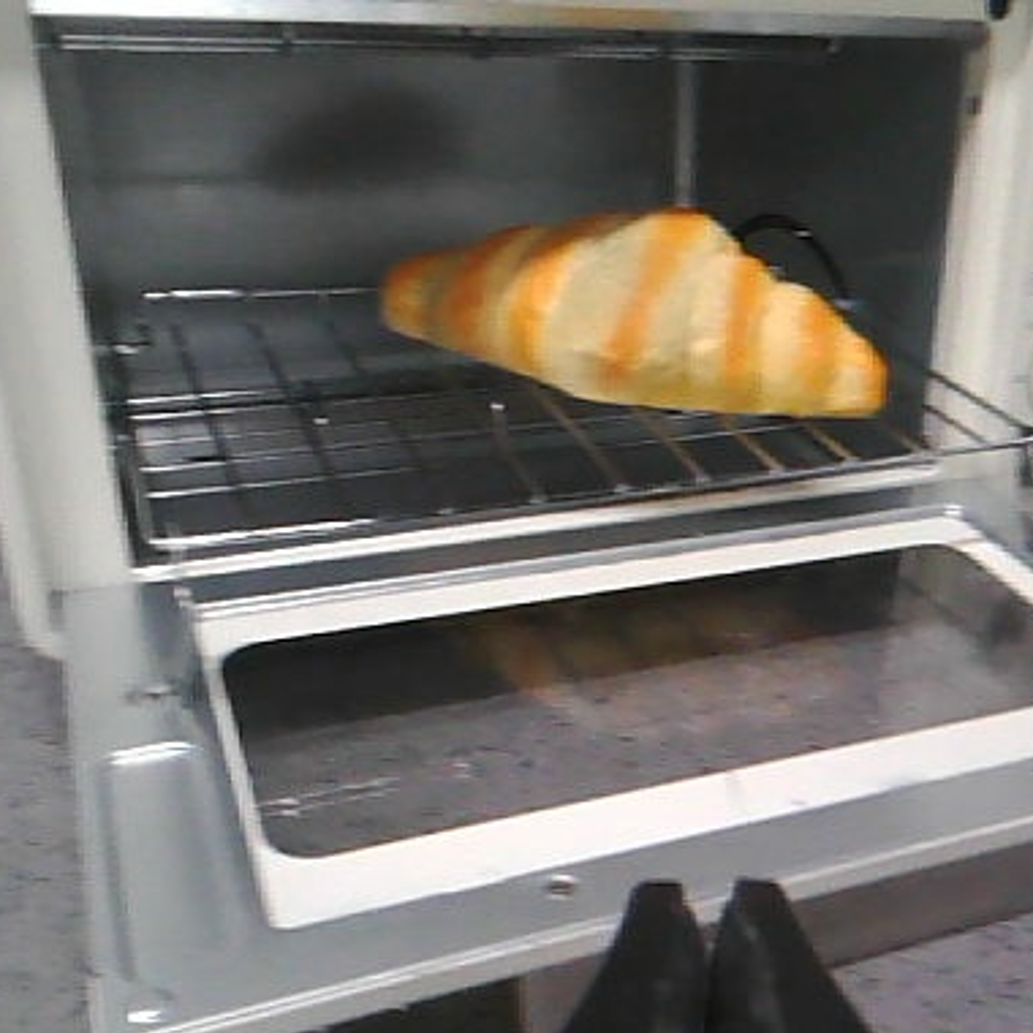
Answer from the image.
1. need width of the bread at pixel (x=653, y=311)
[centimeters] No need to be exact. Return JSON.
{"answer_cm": 5}
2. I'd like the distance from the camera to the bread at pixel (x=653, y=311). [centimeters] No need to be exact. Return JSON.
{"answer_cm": 38}
